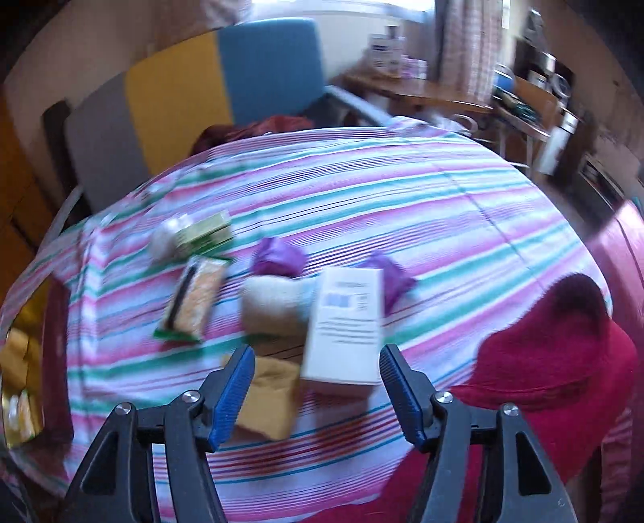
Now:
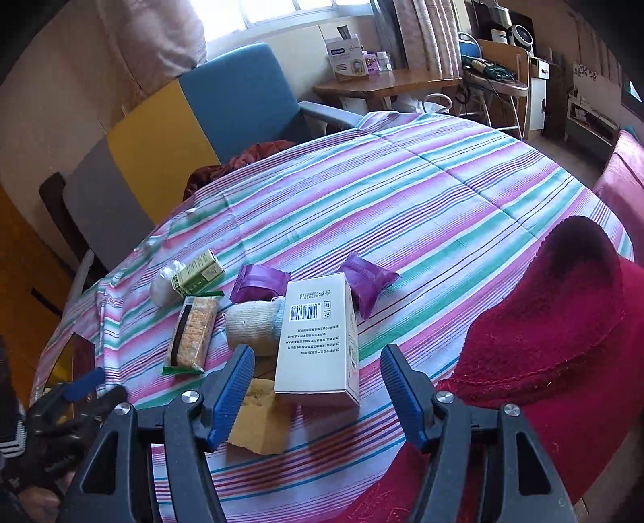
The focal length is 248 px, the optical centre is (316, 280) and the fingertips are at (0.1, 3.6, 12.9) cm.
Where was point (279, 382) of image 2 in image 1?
[308, 368]
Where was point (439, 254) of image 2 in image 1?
[453, 271]
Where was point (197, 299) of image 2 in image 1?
[204, 261]
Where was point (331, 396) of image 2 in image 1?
[360, 387]
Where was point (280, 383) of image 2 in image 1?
[308, 369]
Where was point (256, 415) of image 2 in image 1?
[273, 398]
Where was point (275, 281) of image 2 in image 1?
[297, 260]
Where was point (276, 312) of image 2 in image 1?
[302, 294]
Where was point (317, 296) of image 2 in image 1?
[353, 287]
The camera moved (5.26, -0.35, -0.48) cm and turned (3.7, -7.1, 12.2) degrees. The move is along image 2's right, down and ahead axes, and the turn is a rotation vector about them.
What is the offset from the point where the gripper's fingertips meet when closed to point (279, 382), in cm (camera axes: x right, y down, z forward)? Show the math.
In image 1: (308, 368)
Lens distortion: small
Corrected for the turn = (308, 368) rotated by (-3.7, 7.1, -12.2) degrees = (360, 384)
Shift in x = 360 − 279 = 81 px
Pixels from centre = 360 − 316 = 44 px
Depth = (focal length × move right − pixels from centre × move ahead) ÷ shift = (248 × 5.26 − 44 × (-0.48)) ÷ 81 = (1304.48 − (-21.12)) ÷ 81 = 1325.6 ÷ 81 = 16.4 cm
Right of the camera ≈ -2.6 cm
Down from the camera ≈ 7.2 cm
Offset = (right, down, depth) − fingertips = (-2.6, 7.2, 16.4) − (0.1, 3.6, 12.9) = (-2.7, 3.6, 3.5) cm
Between the fingers? no
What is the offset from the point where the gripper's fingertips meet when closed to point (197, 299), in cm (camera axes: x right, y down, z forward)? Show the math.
In image 1: (204, 261)
Lens distortion: too large to triangulate
Estimated depth ≈ 27.8 cm
Right of the camera ≈ -14.6 cm
Down from the camera ≈ 2.3 cm
Offset = (right, down, depth) − fingertips = (-14.6, 2.3, 27.8) − (0.1, 3.6, 12.9) = (-14.7, -1.3, 14.9) cm
Between the fingers? no
